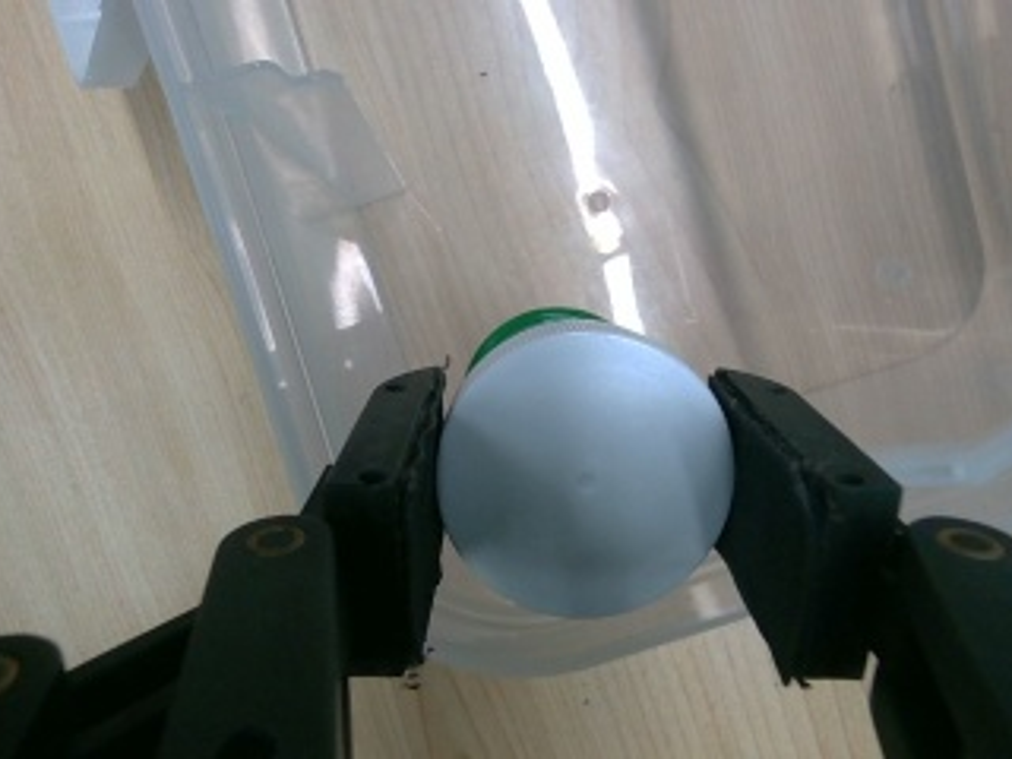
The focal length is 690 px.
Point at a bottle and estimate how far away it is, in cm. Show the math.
Position in the image: (583, 482)
Edge pixels: (539, 613), (632, 334)
Apparent size = sqrt((632 - 539)^2 + (613 - 334)^2) = 294 px
Real size ≈ 3.9 cm
Depth = focal length * real size / apparent size = 690 * 3.9 / 294 = 9.2 cm
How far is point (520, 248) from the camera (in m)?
0.200
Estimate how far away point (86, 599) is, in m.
0.205
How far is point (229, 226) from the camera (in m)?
0.197
